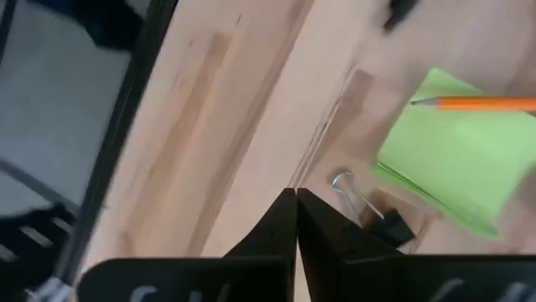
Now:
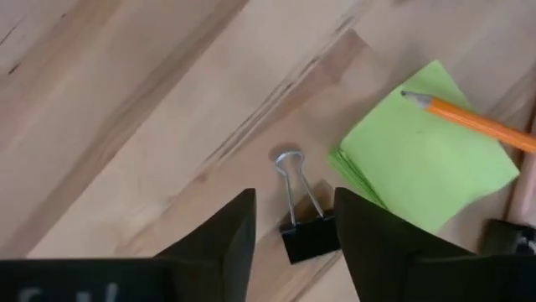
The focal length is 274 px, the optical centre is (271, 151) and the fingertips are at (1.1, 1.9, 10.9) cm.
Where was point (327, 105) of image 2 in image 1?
[358, 130]
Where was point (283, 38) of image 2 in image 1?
[309, 94]
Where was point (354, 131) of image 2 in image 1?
[386, 143]
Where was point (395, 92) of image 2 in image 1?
[408, 104]
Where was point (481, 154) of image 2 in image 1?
[514, 130]
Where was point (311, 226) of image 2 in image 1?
[378, 229]
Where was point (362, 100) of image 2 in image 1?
[385, 117]
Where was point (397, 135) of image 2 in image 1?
[425, 136]
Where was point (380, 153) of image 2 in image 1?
[415, 154]
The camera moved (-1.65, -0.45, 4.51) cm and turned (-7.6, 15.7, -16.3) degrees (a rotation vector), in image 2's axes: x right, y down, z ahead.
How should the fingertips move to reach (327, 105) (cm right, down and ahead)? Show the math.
Match in image 1: (358, 130)
Lens distortion: small
With the camera's turn undone = (358, 130) rotated by (7.6, -15.7, 16.3) degrees = (289, 109)
Parallax in x = 289 - 327 = -38 px
Pixels from centre = 289 - 271 = 18 px
Depth = (focal length · move right - pixels from centre · move ahead) / parallax = (274 · (-1.65) - 18 · 4.51) / (-38) = (-452.1 - 81.18) / (-38) = -533.28 / (-38) = 14.0 cm
Right of the camera = (x - centre x) · depth / focal length = (327 - 271) · 14.0 / 274 = 2.9 cm
Down from the camera = (y - centre y) · depth / focal length = (105 - 151) · 14.0 / 274 = -2.4 cm
From the fingertips = (right, down, depth) - fingertips = (2.9, -2.4, 14.0) - (1.1, 1.9, 10.9) = (1.8, -4.3, 3.1) cm
Between the fingers? no
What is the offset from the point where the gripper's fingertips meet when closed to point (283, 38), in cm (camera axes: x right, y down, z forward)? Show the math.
Match in image 1: (309, 94)
Lens distortion: small
With the camera's turn undone = (309, 94) rotated by (7.6, -15.7, 16.3) degrees = (255, 58)
Parallax in x = 255 - 283 = -28 px
Pixels from centre = 255 - 271 = -16 px
Depth = (focal length · move right - pixels from centre · move ahead) / parallax = (274 · (-1.65) - (-16) · 4.51) / (-28) = (-452.1 - (-72.16)) / (-28) = -379.94 / (-28) = 13.6 cm
Right of the camera = (x - centre x) · depth / focal length = (283 - 271) · 13.6 / 274 = 0.6 cm
Down from the camera = (y - centre y) · depth / focal length = (38 - 151) · 13.6 / 274 = -5.6 cm
From the fingertips = (right, down, depth) - fingertips = (0.6, -5.6, 13.6) - (1.1, 1.9, 10.9) = (-0.5, -7.5, 2.7) cm
Between the fingers? no
